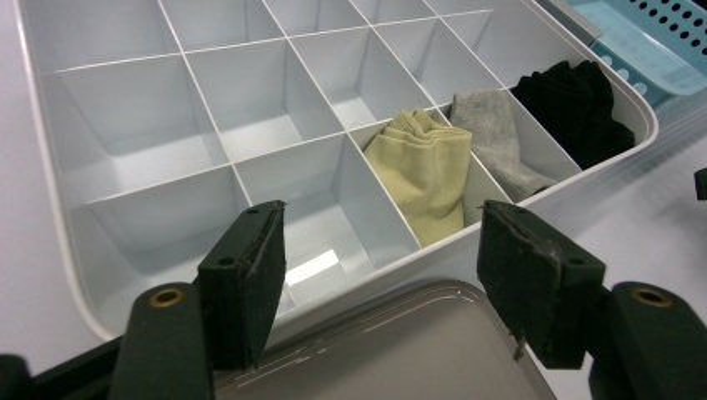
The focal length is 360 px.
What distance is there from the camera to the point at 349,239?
0.723 ft

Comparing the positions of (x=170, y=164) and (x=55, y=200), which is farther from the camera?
(x=170, y=164)

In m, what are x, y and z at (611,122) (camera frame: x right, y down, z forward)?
(0.163, -0.049, 0.227)

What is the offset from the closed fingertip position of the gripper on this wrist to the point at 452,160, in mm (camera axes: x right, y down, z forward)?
(44, -29, 83)

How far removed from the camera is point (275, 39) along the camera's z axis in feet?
0.721

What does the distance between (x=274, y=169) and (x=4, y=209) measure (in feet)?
0.476

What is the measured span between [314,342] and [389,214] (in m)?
0.076

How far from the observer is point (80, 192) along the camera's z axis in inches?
5.62

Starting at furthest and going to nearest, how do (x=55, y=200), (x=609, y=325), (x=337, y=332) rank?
1. (x=337, y=332)
2. (x=55, y=200)
3. (x=609, y=325)

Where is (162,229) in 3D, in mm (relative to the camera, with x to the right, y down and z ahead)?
(-96, 15, 181)

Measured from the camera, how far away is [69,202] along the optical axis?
12.6 centimetres

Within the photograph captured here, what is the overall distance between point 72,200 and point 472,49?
306 mm

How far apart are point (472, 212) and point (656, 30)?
415 mm

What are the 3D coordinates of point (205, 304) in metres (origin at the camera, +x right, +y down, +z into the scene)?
(-0.028, 0.020, 0.068)

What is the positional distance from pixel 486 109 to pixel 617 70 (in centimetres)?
11.4

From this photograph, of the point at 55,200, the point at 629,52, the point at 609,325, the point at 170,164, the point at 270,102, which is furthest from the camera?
the point at 629,52

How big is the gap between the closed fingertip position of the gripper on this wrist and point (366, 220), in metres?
0.091

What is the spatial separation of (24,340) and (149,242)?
0.212ft

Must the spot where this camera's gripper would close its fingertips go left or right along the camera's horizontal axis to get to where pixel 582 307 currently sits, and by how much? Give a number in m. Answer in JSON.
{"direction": "right", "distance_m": 0.034}

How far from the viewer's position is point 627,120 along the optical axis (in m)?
0.228

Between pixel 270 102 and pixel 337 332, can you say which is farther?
pixel 270 102

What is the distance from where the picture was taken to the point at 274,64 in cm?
23.3

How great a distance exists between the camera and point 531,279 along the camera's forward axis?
7.6cm

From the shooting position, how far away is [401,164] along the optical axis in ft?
0.641

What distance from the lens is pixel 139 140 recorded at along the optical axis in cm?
22.6

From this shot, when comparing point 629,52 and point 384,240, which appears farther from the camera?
point 629,52

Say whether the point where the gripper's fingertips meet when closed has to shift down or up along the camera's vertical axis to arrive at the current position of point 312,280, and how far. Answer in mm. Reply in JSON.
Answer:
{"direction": "down", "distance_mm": 38}
